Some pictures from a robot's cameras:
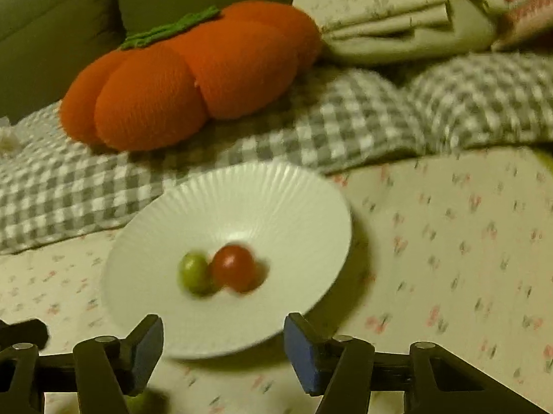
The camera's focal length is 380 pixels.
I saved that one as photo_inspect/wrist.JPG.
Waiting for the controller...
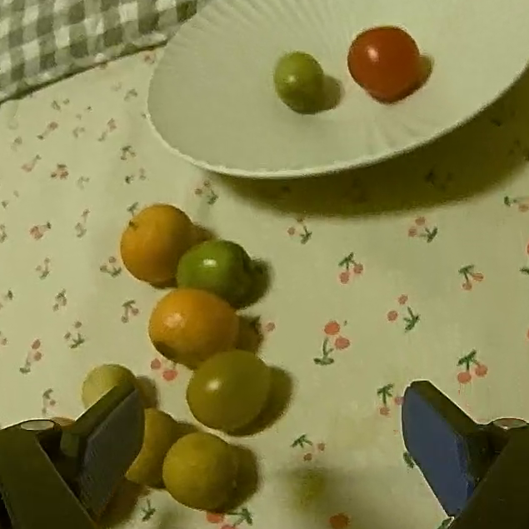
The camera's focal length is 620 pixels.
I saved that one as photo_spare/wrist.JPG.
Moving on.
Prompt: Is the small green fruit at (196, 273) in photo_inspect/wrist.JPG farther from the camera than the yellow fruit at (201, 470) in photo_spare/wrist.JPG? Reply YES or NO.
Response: YES.

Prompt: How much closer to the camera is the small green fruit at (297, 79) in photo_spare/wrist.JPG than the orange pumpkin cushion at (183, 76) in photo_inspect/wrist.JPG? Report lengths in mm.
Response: 55

